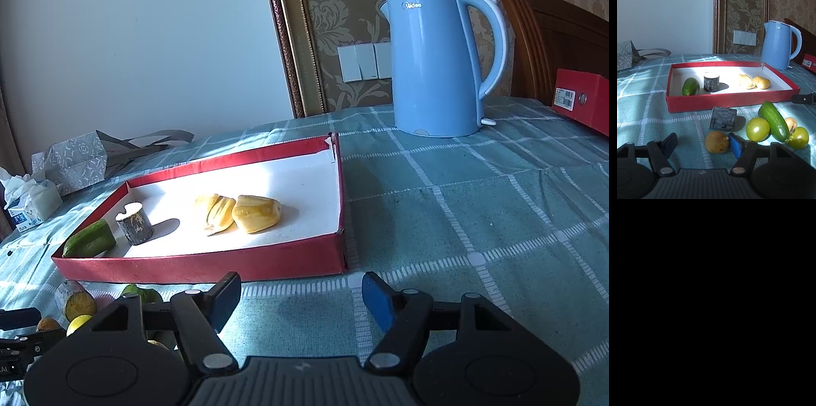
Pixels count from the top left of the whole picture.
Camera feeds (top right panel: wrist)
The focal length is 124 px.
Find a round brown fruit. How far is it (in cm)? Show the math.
Position in the image: (717, 142)
Opposite edges: (717, 130), (717, 153)
Size in the image = 153 - 130 = 23 px
Real size ~ 2.8 cm
Distance from the camera = focal length * real size / size in the image = 124 * 2.8 / 23 = 15.1 cm
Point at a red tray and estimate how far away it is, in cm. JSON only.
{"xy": [733, 103], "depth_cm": 22.1}
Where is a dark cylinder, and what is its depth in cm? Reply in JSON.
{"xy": [723, 118], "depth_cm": 16.3}
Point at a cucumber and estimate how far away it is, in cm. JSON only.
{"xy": [773, 121], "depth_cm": 15.9}
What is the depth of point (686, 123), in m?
0.19
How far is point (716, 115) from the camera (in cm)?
16.4
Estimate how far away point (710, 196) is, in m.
0.04
